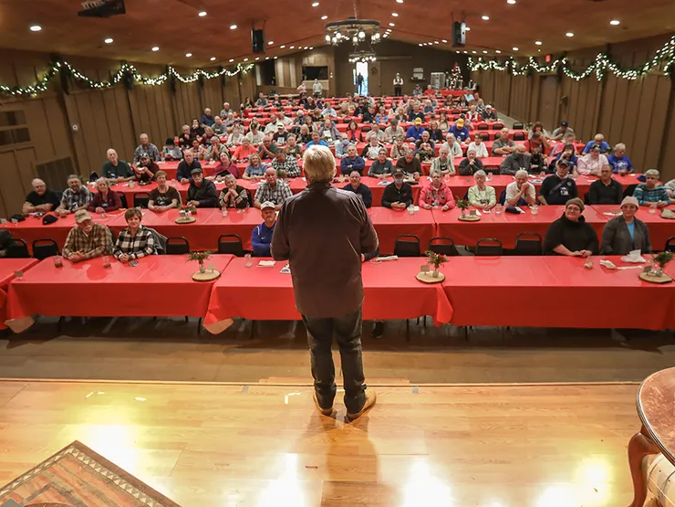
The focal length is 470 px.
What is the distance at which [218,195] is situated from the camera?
7994 mm

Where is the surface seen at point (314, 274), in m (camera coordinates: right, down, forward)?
(-0.14, 0.12, 2.76)

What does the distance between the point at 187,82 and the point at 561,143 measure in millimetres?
16892

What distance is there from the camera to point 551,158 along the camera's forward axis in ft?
35.1

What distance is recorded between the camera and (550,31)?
12580 mm

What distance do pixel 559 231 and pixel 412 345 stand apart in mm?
2247

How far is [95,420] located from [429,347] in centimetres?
302

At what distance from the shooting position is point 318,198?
268 centimetres

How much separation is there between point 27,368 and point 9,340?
0.78 m

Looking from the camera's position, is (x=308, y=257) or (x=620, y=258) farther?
(x=620, y=258)

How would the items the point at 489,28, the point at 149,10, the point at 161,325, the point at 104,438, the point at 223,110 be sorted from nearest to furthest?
the point at 104,438 → the point at 161,325 → the point at 149,10 → the point at 489,28 → the point at 223,110

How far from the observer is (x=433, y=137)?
13319 millimetres

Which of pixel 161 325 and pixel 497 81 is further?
pixel 497 81

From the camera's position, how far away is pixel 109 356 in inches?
189

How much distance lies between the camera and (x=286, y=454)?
3.18 m

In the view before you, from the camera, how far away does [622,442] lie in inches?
126

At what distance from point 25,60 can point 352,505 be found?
1250 cm

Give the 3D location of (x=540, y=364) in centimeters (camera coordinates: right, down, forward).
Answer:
(190, 104, 435)

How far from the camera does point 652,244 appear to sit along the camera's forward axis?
6188 millimetres

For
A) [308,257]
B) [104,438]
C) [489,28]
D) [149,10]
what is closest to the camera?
[308,257]

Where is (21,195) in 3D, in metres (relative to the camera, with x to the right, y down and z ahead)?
(-7.17, -1.32, 10.68)

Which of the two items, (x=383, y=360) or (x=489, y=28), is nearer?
(x=383, y=360)

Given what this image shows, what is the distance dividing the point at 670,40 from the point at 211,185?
34.7 ft
